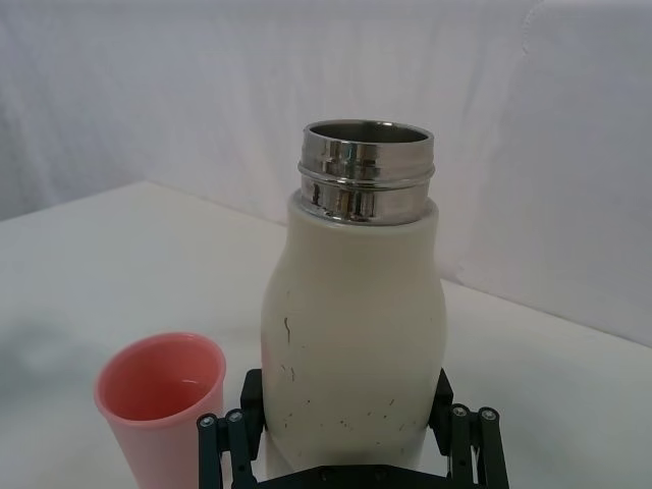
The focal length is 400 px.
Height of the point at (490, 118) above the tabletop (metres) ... 0.189
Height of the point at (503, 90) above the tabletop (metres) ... 0.214
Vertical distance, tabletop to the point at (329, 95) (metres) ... 0.191
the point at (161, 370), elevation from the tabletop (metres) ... 0.063
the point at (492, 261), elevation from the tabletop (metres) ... 0.044
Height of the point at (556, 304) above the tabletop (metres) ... 0.015
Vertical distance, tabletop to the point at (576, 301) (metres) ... 0.026
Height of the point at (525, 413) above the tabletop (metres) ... 0.000
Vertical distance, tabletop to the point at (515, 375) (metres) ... 0.000
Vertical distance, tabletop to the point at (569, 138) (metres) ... 0.181
